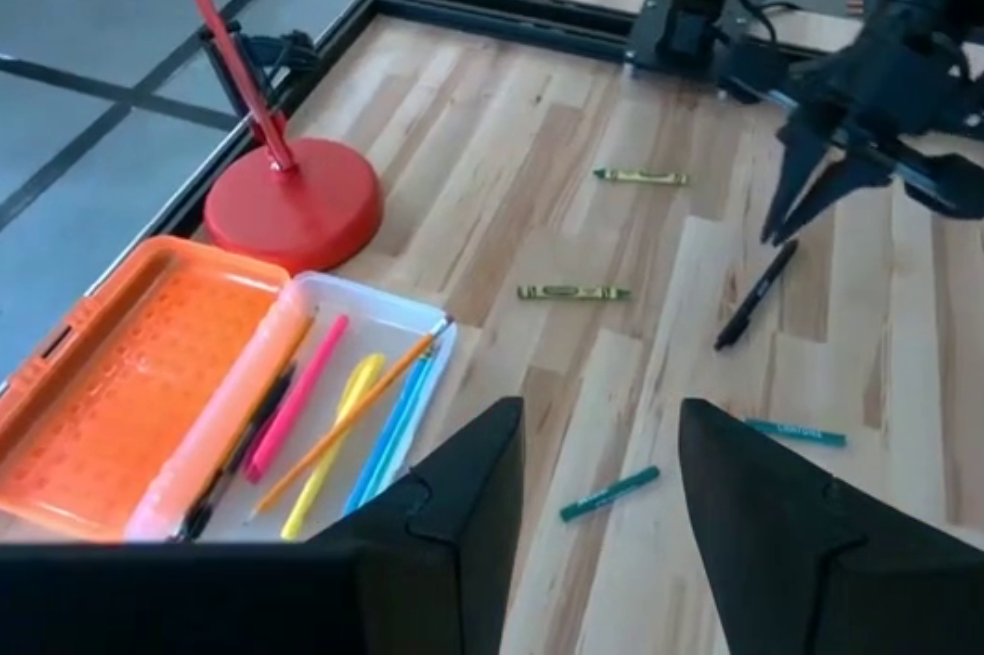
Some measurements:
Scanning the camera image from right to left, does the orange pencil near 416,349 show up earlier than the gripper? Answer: No.
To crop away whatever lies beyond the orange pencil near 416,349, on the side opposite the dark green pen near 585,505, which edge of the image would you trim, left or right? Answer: Left.
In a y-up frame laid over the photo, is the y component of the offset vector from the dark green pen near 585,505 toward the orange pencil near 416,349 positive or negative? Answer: Positive.
